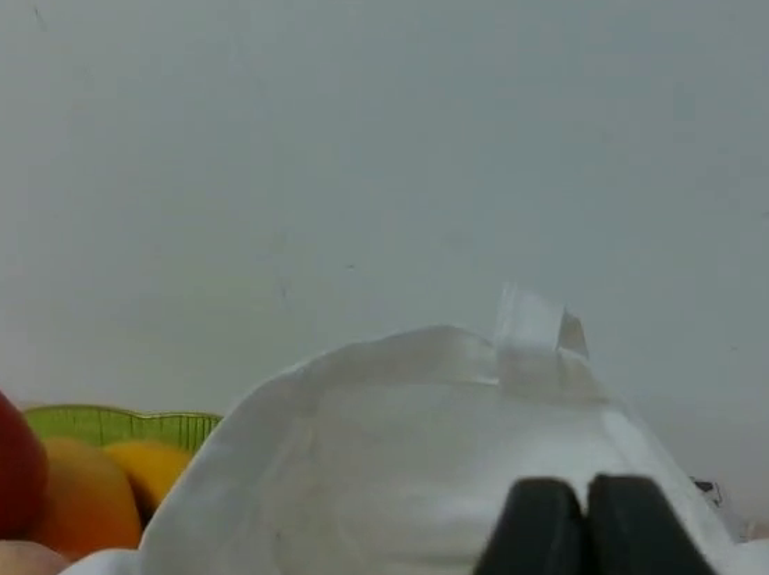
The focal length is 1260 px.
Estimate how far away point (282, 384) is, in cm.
44.8
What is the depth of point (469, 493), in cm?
49.1
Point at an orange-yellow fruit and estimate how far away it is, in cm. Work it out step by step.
Pixel: (88, 521)
Endpoints: (46, 495), (137, 510)
Apparent span = sqrt((137 - 46)^2 + (510 - 495)^2) = 92 px
Actual span ≈ 3.6 cm
Depth = focal length * actual span / apparent span = 1260 * 3.6 / 92 = 49.3 cm
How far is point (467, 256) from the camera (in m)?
0.606
